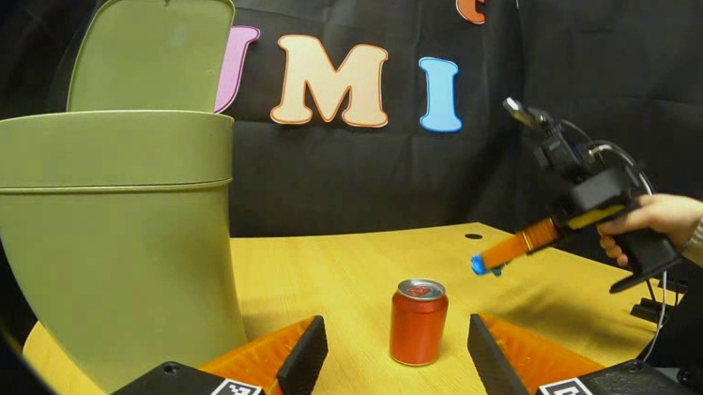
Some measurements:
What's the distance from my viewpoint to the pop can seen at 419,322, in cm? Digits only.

24.2

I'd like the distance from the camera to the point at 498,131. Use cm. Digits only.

87.6

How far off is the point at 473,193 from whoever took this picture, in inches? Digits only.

36.9

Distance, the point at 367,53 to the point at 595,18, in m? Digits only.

0.800

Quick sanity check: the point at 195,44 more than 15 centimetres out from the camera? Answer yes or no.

Yes

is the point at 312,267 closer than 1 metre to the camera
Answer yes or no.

Yes

